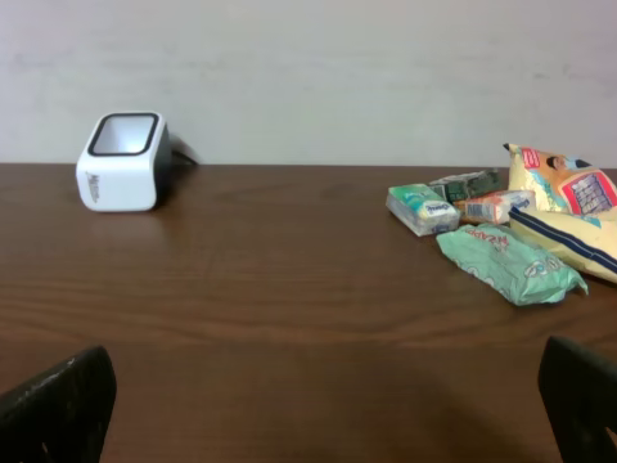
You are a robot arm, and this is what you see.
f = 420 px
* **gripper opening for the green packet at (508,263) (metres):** 0.046
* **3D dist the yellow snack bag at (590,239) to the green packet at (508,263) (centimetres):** 7.2
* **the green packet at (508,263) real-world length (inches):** 4.1
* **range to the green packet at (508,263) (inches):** 14.0
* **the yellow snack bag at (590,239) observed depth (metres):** 0.353
